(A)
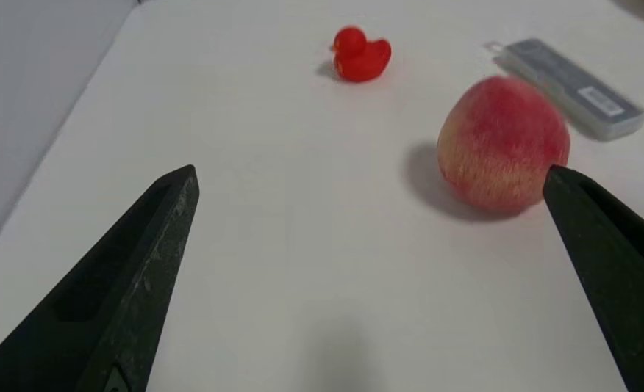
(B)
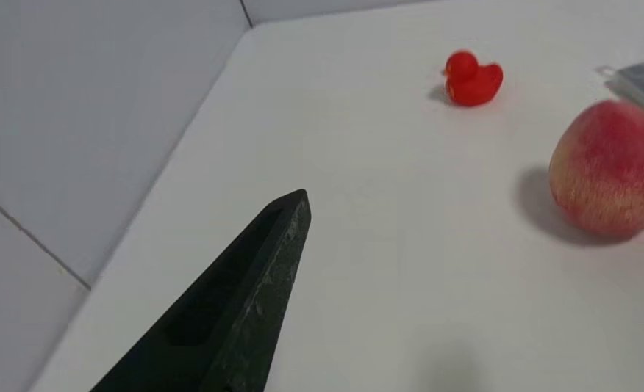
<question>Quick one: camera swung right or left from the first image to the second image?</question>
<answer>left</answer>
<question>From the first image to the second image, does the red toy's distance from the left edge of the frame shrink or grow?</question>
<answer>grow</answer>
